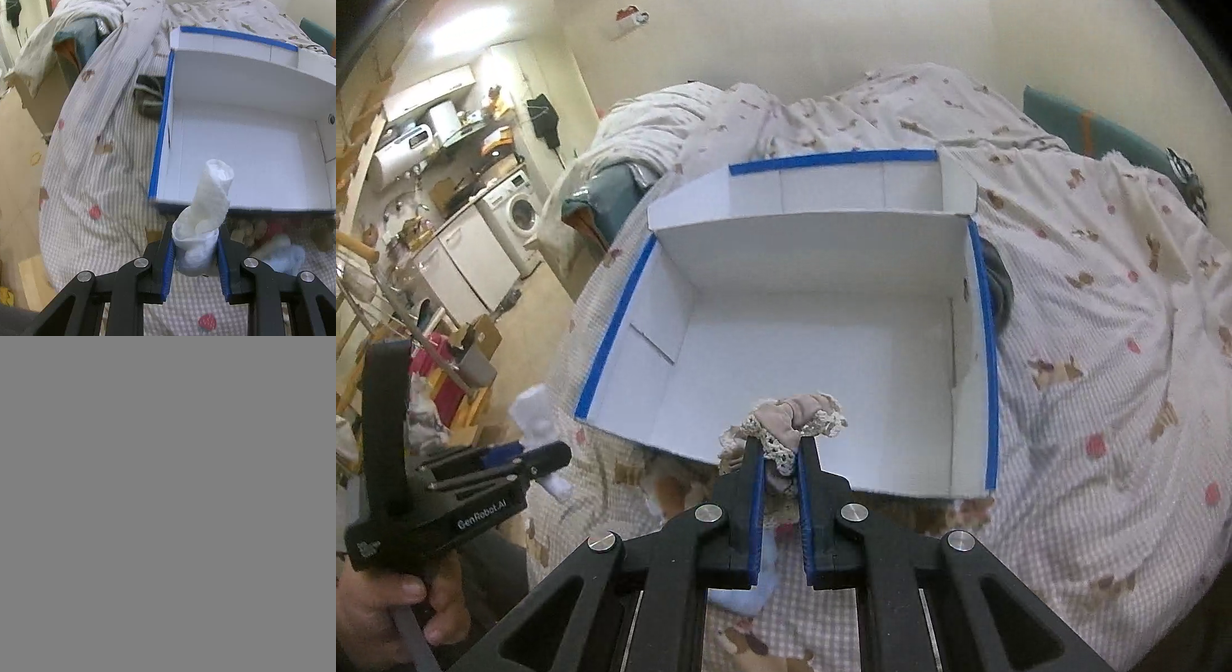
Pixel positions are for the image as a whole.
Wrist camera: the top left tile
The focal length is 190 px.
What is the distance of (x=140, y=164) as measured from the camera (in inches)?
13.11

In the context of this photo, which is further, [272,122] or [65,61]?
[65,61]

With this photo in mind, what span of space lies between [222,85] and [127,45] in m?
0.36

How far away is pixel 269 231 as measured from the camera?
0.733 feet

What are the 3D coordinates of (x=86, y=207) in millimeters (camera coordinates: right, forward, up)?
(-135, 286, -62)

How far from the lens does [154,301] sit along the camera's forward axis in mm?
66

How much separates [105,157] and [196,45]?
35.6cm

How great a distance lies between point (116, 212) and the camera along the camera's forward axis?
27.7cm

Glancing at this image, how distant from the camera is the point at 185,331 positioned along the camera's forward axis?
0.525 feet

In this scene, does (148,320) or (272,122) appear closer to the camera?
(148,320)

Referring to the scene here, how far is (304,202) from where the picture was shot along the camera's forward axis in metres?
0.27

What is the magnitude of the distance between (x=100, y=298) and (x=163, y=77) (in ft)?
1.45

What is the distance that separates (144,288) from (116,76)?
18.50 inches

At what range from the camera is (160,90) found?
398 mm

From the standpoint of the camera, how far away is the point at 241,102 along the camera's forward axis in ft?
1.10

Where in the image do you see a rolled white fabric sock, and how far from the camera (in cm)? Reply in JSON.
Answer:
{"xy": [206, 204], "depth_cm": 9.4}

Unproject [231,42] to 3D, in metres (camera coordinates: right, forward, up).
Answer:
(0.153, 0.400, 0.337)

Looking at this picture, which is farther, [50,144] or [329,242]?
[50,144]
